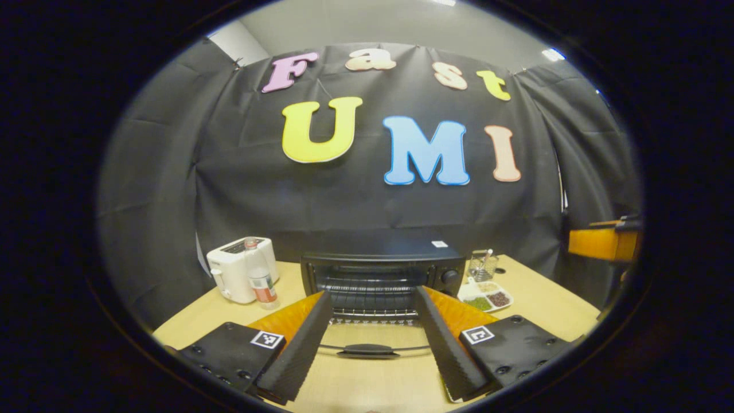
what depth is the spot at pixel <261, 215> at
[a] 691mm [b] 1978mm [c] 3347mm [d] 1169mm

a

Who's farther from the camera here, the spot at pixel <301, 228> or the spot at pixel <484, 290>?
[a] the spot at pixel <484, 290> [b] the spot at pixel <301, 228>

b

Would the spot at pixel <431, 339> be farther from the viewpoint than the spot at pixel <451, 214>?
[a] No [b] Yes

a

